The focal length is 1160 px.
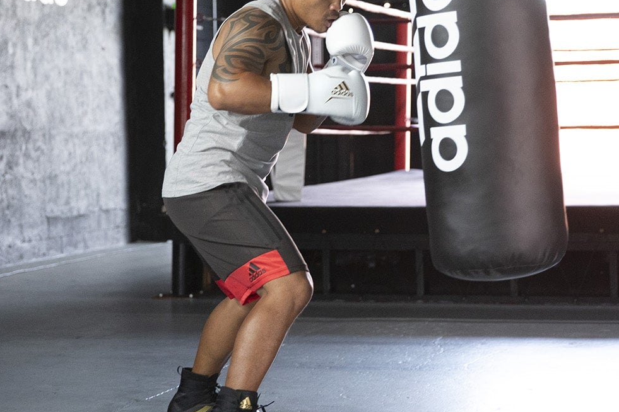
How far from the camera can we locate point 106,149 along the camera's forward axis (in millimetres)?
7984

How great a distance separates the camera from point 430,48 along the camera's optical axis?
248 cm

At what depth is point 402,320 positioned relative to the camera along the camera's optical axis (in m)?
4.63

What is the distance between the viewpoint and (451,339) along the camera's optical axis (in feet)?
13.7

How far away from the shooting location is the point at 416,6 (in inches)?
99.4

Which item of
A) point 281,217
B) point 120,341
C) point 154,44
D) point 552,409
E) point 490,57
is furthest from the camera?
point 154,44

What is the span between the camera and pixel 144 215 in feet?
27.5

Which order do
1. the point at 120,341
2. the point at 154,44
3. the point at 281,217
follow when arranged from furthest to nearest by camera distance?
1. the point at 154,44
2. the point at 281,217
3. the point at 120,341

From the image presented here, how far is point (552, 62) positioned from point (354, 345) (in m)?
1.85

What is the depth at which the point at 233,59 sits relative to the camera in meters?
2.54

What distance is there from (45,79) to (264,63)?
486 centimetres

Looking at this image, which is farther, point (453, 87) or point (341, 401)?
point (341, 401)

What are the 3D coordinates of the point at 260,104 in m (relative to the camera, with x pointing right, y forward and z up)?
(-0.11, 2.52, 0.22)

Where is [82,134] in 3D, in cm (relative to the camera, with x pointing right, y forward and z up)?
(-150, 765, 47)

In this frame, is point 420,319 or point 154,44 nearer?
point 420,319

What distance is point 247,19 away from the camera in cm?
261

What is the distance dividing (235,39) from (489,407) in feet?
4.07

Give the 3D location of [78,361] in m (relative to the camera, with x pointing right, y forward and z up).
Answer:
(-0.76, 3.84, -0.51)

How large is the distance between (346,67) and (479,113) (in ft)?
1.10

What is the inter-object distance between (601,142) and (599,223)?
12.9ft

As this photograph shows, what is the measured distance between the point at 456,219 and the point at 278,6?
2.15ft

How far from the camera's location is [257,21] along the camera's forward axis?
8.57 ft
